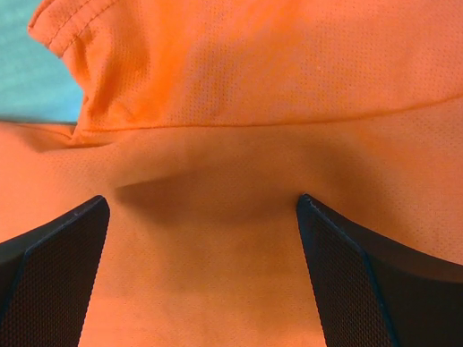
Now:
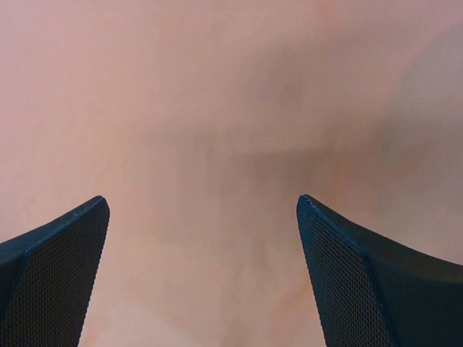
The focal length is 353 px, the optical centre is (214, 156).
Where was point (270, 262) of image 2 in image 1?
[173, 315]
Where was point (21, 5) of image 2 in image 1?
out of view
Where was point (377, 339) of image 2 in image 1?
on the gripper
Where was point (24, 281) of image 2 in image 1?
on the gripper
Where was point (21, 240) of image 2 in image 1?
on the gripper
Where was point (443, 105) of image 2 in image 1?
[338, 95]
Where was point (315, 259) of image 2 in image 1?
on the gripper
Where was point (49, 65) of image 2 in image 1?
out of view
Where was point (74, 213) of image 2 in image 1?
on the gripper
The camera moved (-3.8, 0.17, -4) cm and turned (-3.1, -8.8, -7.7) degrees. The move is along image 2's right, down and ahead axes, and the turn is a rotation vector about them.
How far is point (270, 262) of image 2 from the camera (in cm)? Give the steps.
Same point in image 1: (173, 315)
Lens distortion: small
With the camera's turn undone = (173, 315) rotated by (3.1, 8.8, 7.7) degrees = (209, 288)
Shift in x = 209 - 270 = -61 px
Pixels from centre = 209 - 214 = -5 px
Depth = (focal length · move right - pixels from centre · move ahead) / shift = (353 · (-3.8) - (-5) · (-4)) / (-61) = (-1341.4 - 20) / (-61) = -1361.4 / (-61) = 22.3 cm
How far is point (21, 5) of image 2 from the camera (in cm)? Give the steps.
Same point in image 1: out of view, so can't triangulate
Depth by eye ≈ 26.3 cm
